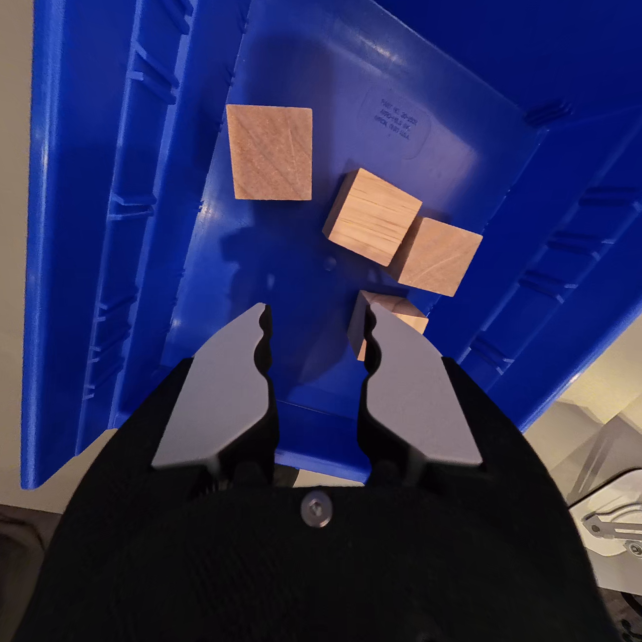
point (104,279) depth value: 0.113 m.
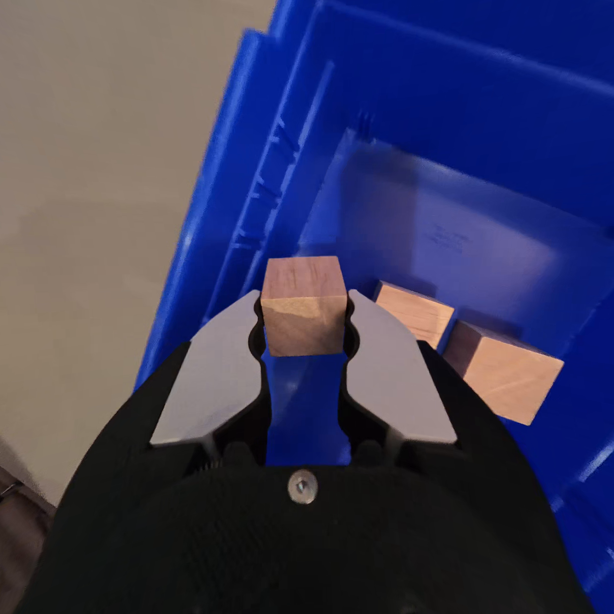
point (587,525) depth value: 0.115 m.
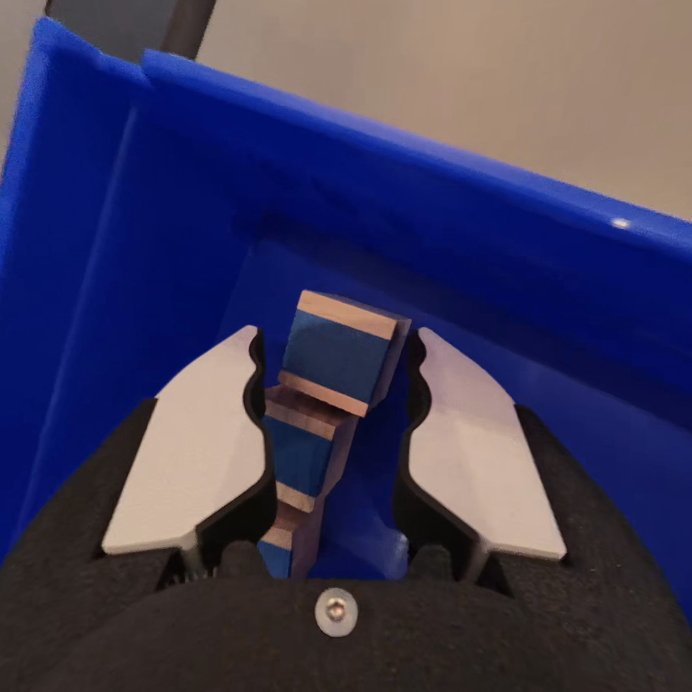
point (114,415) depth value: 0.161 m.
